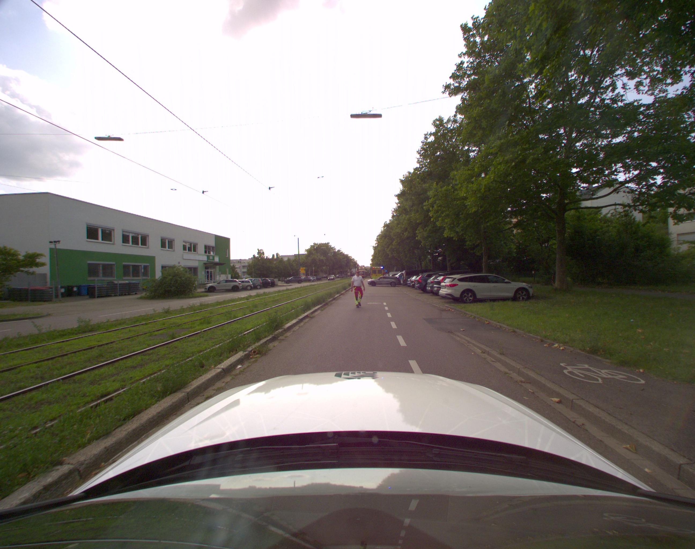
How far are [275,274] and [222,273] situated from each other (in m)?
17.0

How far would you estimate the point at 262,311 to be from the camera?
1134 cm

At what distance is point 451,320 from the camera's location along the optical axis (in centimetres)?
854

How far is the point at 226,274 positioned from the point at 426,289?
4327cm

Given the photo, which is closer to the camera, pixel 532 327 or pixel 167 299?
pixel 532 327

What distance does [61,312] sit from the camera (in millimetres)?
14408

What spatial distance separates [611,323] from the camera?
6.07m

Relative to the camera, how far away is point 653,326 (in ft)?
18.7

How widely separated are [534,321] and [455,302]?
6703mm

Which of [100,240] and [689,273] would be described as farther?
[100,240]

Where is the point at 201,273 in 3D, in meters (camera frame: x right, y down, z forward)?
(-25.12, 0.06, 43.22)

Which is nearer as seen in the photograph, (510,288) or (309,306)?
(309,306)

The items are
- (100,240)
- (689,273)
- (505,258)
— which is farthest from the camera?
(505,258)

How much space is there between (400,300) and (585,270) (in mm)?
15883

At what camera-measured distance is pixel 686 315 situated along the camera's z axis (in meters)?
6.69

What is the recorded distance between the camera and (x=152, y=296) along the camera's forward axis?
22.8 m

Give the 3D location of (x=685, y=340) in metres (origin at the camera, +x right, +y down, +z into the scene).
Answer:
(5.84, 1.17, 4.56)

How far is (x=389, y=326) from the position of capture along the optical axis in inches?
297

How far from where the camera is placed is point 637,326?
5653mm

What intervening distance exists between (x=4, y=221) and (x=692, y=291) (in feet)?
163

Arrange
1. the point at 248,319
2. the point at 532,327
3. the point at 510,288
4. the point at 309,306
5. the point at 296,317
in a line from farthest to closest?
the point at 510,288 → the point at 309,306 → the point at 248,319 → the point at 296,317 → the point at 532,327

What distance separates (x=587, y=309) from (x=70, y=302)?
32.1 metres

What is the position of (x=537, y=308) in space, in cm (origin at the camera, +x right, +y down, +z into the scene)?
(617, 118, 866)
